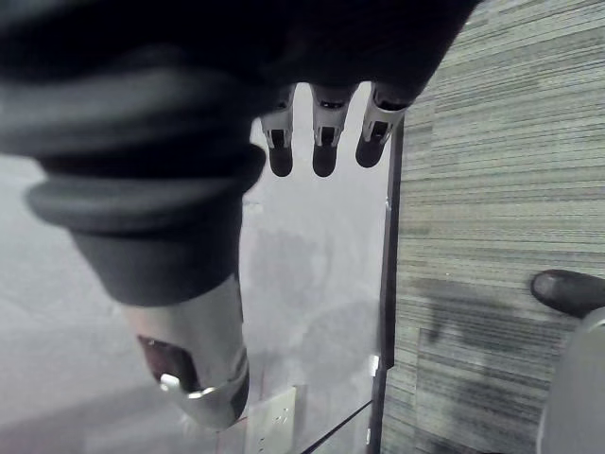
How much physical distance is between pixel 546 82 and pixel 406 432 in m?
0.757

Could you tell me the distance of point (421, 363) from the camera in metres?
0.612

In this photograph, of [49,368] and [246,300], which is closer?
[49,368]

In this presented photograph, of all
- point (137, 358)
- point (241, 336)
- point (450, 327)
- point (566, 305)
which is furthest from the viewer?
point (450, 327)

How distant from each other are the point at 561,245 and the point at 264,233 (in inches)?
20.39

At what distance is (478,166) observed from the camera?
58.3 cm

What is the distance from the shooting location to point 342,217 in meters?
0.497

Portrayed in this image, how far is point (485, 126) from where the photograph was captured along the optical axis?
0.583m

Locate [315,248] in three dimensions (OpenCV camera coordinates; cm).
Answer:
(3.0, 1.8, 43.6)

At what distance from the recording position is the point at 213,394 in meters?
0.101

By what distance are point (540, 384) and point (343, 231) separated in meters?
0.428

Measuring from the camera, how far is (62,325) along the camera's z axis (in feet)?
0.652

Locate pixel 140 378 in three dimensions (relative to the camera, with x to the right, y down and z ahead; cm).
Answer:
(-13.2, 12.1, 24.0)

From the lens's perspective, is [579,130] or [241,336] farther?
[579,130]

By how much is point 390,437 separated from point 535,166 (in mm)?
635

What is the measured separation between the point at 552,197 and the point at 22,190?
71.2 cm

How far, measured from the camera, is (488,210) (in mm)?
564

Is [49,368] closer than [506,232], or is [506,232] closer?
[49,368]

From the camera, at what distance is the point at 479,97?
1.952ft

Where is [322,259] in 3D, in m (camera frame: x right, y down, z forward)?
(0.043, 0.037, 0.454)

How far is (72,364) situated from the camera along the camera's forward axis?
8.00 inches

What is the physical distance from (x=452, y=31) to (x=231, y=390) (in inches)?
4.98

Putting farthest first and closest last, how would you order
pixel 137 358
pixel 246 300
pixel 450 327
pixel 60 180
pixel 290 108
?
pixel 450 327 > pixel 246 300 > pixel 137 358 > pixel 290 108 > pixel 60 180
